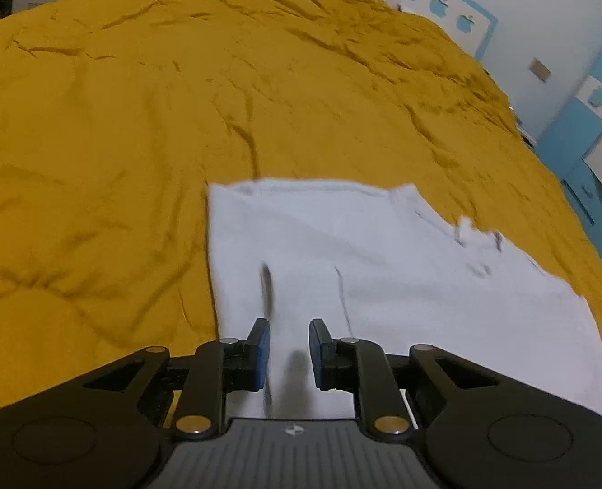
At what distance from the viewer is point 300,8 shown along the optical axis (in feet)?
2.969

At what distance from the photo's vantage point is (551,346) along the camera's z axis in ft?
0.983

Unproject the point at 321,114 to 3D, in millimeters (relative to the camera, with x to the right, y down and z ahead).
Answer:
(28, -176, 429)

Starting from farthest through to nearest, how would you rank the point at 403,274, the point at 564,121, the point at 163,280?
the point at 564,121
the point at 403,274
the point at 163,280

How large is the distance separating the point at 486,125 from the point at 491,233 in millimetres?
666

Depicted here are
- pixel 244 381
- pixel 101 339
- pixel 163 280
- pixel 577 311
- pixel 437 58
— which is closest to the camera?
pixel 244 381

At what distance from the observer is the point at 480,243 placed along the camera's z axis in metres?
0.372

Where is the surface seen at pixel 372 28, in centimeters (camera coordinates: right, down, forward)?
(27.0, -80.0, 104.2)

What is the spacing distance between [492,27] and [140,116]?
2.004 m

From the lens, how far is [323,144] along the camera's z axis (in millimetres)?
372

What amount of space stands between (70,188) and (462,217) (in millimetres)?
409

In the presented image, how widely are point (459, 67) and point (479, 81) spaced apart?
154 millimetres

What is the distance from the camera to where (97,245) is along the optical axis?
180 mm

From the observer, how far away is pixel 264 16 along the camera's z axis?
0.753 m

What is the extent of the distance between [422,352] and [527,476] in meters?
0.055

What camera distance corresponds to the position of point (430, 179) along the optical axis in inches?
17.07

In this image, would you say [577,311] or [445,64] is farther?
[445,64]

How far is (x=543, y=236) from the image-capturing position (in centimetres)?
48.1

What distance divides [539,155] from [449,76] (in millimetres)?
1398

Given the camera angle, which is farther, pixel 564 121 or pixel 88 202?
pixel 564 121

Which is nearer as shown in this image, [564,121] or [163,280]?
[163,280]

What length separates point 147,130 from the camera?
266 millimetres

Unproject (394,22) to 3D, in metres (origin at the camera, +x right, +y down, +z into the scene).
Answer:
(0.366, -0.860, 1.059)
